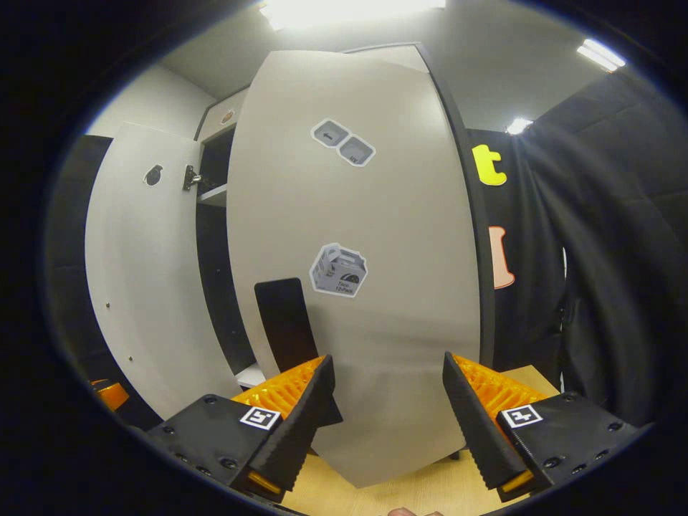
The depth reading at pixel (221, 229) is 492 mm.
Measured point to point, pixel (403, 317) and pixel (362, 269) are 74 mm apart.
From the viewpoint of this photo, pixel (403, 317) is 237 mm away.
